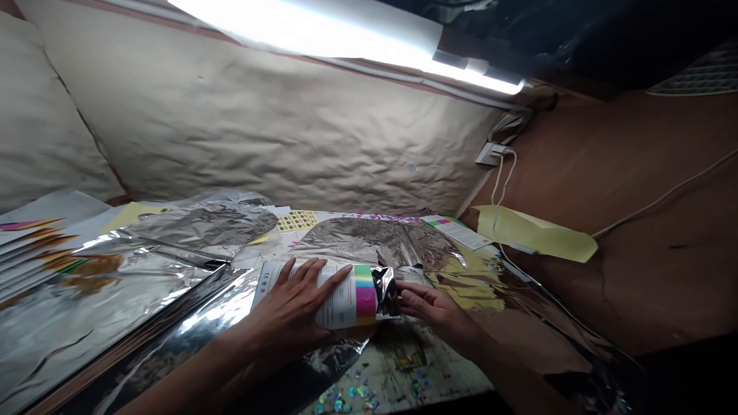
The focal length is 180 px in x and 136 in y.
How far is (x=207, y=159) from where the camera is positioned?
20.24 inches

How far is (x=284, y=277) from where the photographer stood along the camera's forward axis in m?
0.30

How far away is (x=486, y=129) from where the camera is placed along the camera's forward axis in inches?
22.85

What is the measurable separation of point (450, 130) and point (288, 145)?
49.3 cm

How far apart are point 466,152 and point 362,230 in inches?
20.01

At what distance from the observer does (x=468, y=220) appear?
2.534 feet

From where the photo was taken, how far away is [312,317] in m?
0.26

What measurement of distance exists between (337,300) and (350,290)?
2.6cm

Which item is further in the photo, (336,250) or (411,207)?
(411,207)

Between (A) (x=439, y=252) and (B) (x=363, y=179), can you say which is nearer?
(A) (x=439, y=252)

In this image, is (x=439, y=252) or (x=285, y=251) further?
(x=439, y=252)

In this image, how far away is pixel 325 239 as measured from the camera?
1.773 feet

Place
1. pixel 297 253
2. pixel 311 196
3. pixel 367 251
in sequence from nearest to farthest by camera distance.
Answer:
1. pixel 297 253
2. pixel 367 251
3. pixel 311 196

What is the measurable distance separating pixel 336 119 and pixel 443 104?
0.30 m

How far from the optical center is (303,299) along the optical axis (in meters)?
0.26

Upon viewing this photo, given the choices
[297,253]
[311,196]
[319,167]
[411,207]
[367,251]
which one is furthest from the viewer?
[411,207]

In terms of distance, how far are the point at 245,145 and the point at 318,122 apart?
0.22 meters

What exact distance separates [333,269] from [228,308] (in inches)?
7.54

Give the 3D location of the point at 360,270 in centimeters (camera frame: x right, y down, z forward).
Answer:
(0.0, 15.8, 34.1)

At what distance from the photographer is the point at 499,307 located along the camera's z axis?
0.41m

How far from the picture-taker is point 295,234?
1.743 feet

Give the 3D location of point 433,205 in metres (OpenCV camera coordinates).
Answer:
(0.308, -0.010, 0.764)

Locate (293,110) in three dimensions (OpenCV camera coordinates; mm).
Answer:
(-171, -327, 458)
